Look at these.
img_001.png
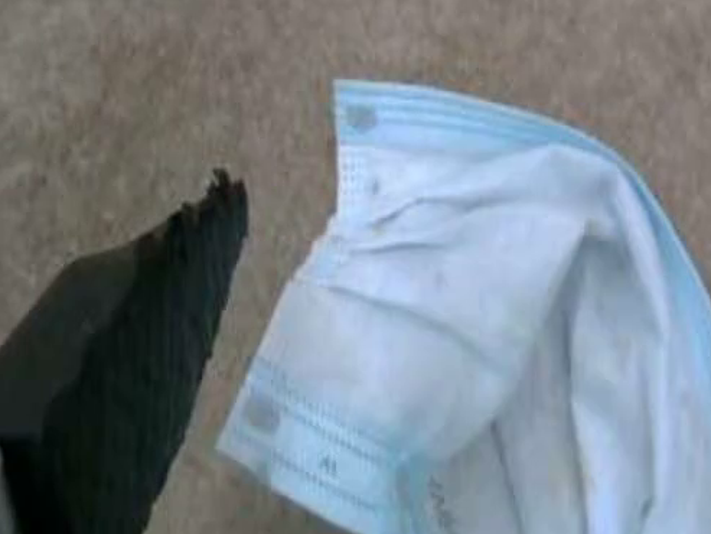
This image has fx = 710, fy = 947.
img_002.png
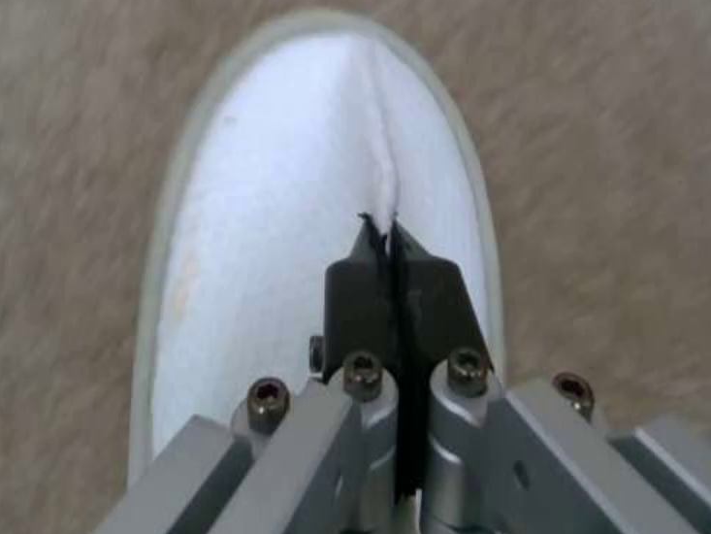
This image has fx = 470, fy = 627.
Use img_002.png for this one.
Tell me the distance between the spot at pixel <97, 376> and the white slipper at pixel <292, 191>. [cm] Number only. 7.3
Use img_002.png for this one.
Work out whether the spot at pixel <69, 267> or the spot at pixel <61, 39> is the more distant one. spot at pixel <61, 39>
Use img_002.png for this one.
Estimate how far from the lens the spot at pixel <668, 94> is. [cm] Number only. 23.2
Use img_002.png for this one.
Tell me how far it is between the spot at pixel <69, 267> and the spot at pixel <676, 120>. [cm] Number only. 26.1
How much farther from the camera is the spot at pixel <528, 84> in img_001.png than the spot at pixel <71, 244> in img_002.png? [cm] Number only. 4.9
